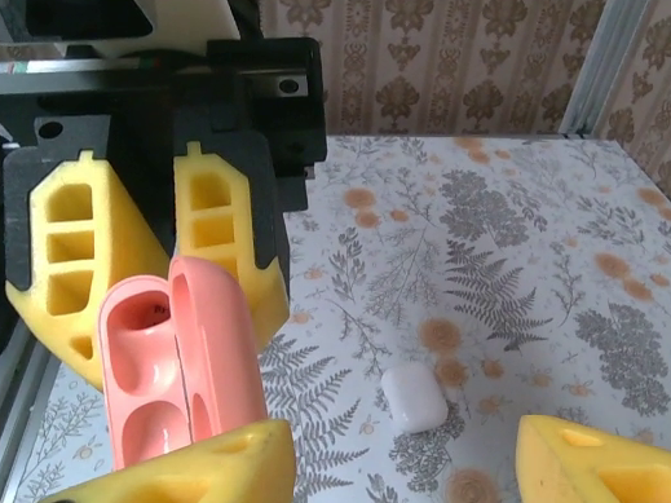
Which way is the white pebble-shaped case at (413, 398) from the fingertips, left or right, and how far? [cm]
My estimate is 1.0 centimeters right.
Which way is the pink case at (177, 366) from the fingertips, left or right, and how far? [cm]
My estimate is 5.5 centimeters left.
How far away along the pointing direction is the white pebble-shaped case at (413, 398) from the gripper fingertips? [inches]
Close to 9.5 inches.
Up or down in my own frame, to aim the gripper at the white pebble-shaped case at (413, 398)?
Shift down.
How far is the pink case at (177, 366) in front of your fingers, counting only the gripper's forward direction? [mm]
About 30 millimeters along the axis.
